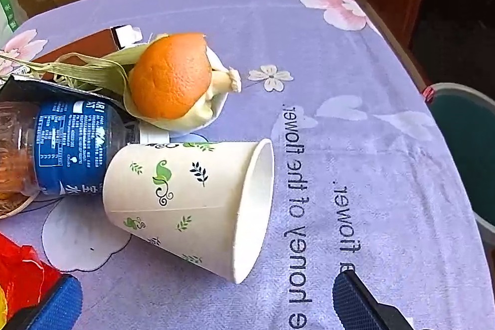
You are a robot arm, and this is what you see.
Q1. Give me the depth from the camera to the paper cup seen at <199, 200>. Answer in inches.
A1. 5.4 inches from the camera.

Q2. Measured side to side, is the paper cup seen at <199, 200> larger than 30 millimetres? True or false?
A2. True.

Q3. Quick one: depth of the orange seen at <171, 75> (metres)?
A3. Roughly 0.165 metres.

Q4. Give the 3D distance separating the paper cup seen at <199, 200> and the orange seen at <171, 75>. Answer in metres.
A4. approx 0.077 metres

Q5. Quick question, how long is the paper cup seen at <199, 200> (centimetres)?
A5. I'd say 9.6 centimetres.

